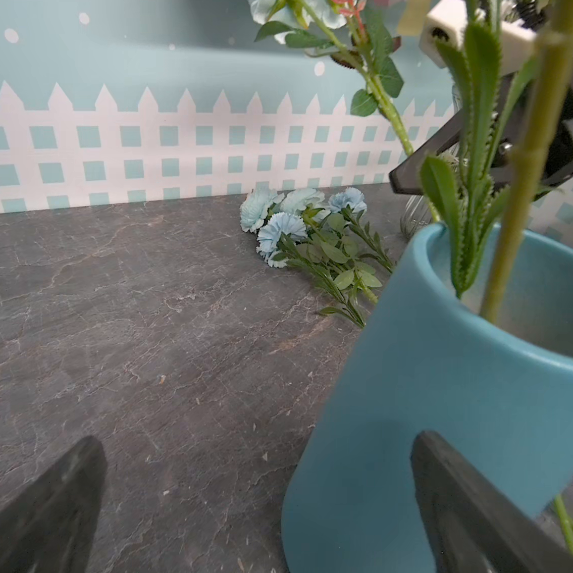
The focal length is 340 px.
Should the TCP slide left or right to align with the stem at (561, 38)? From what I can see, right.
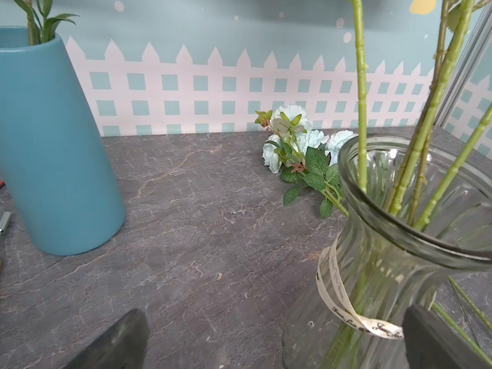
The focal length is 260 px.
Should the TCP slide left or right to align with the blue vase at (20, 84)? From what I can see, left.
